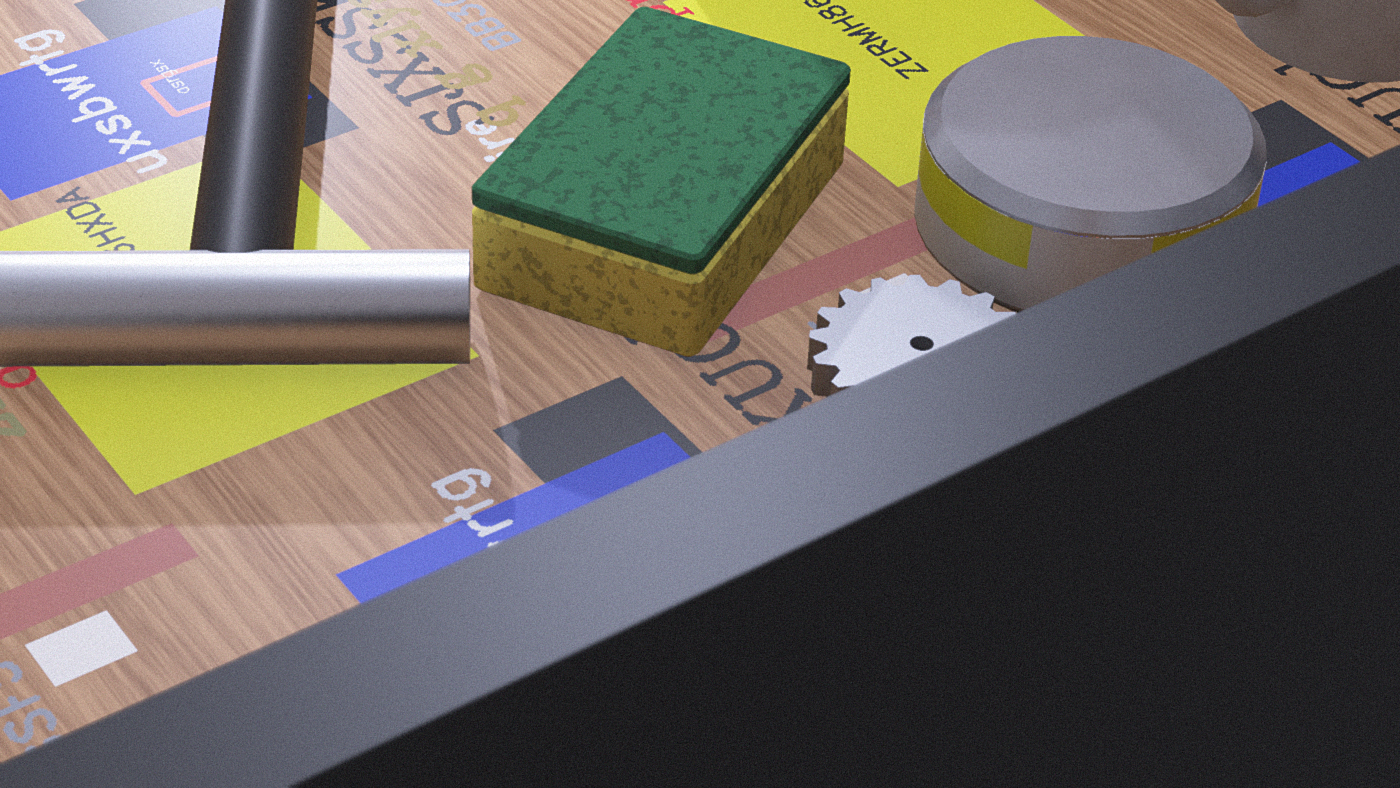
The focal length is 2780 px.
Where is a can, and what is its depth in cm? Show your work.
Pixel: (1077, 163)
Edges: (916, 220), (1223, 84)
Span in pixels = sqrt((1223 - 916)^2 + (220 - 84)^2) = 336 px
Physical span: about 8.5 cm
Depth = focal length * physical span / span in pixels = 2780 * 8.5 / 336 = 70.3 cm
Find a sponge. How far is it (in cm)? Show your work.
Pixel: (660, 179)
Edges: (556, 96), (770, 258)
Span in pixels = sqrt((770 - 556)^2 + (258 - 96)^2) = 268 px
Physical span: about 6.7 cm
Depth = focal length * physical span / span in pixels = 2780 * 6.7 / 268 = 69.5 cm
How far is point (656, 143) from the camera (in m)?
0.68
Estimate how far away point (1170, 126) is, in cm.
68.7
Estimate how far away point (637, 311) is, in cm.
66.2
